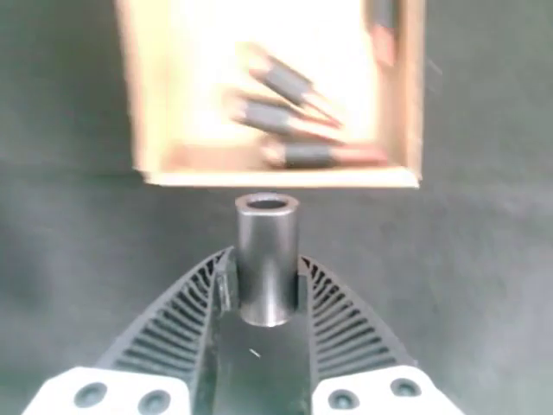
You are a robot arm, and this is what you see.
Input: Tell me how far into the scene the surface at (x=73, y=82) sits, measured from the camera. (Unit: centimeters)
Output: Estimated at 27.5 cm.
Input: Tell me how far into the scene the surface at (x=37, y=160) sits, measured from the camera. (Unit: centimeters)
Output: Estimated at 28.3 cm.
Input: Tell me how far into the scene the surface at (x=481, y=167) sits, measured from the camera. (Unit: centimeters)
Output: Estimated at 24.2 cm.
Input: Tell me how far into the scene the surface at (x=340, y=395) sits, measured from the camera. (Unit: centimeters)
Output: Estimated at 7.5 cm.
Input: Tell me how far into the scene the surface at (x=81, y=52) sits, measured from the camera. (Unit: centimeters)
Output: Estimated at 27.3 cm.
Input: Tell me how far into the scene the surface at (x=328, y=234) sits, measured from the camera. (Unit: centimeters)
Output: Estimated at 25.9 cm.
